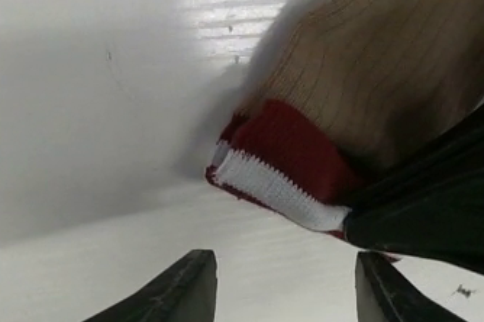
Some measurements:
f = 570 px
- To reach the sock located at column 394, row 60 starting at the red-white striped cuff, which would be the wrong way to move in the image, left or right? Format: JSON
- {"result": "left"}
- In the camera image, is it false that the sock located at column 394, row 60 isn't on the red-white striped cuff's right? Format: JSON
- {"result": "yes"}
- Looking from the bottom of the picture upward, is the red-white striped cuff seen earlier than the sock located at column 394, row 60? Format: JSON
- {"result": "yes"}
